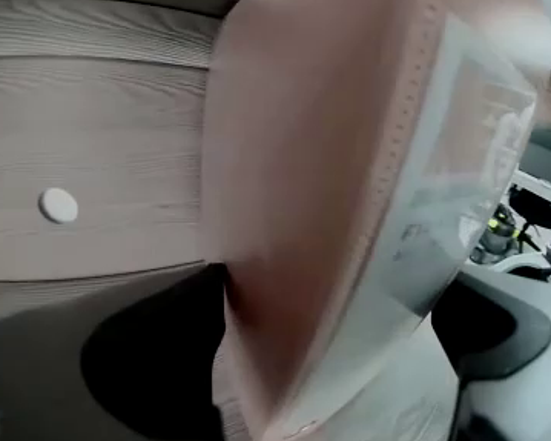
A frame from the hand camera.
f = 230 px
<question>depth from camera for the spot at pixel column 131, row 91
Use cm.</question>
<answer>20 centimetres</answer>
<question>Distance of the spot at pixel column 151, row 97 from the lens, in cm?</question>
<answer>21 centimetres</answer>
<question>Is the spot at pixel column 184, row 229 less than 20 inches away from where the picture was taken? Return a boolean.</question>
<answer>True</answer>
